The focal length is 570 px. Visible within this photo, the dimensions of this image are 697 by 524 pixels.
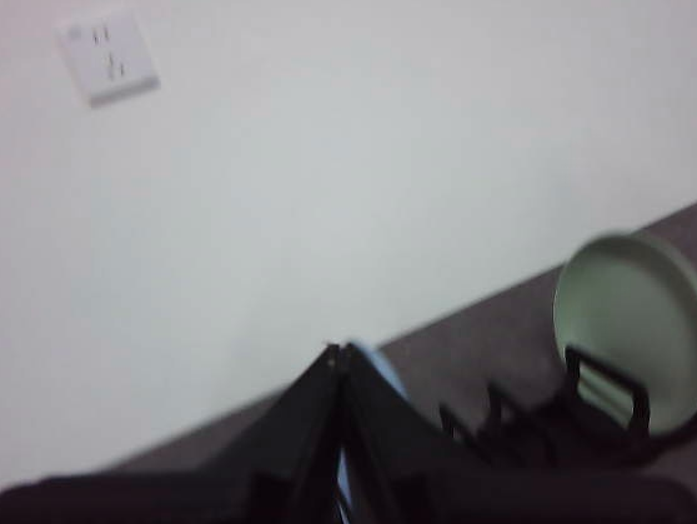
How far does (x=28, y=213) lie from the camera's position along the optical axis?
696 mm

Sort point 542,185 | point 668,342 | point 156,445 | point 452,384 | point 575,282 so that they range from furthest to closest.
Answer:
1. point 542,185
2. point 156,445
3. point 452,384
4. point 575,282
5. point 668,342

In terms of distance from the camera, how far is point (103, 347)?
75.9 centimetres

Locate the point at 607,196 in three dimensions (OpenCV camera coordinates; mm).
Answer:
(433, -109, 957)

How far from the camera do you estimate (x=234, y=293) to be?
2.608 feet

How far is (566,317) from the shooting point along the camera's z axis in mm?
640

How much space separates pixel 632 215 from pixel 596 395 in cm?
48.8

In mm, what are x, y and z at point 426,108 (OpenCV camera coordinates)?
(113, -223, 819)

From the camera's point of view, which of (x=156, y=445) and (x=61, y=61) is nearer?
(x=61, y=61)

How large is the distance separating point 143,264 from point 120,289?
44mm

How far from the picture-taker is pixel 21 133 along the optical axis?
676 mm

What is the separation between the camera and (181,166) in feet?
2.41

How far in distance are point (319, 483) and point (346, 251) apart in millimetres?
738

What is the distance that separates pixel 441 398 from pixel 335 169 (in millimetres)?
340

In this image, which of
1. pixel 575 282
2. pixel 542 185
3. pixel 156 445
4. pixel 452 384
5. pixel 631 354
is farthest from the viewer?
pixel 542 185

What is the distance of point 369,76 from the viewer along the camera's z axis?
782 millimetres

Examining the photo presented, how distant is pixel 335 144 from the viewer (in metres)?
0.79

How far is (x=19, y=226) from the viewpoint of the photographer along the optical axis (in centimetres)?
69.7

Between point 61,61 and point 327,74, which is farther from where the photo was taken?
point 327,74

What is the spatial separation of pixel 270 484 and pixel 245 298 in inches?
29.55

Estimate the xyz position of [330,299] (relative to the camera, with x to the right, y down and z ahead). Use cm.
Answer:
(-2.7, 5.6, 84.4)

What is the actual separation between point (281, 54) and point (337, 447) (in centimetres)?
70.1

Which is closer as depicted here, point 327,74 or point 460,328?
point 327,74
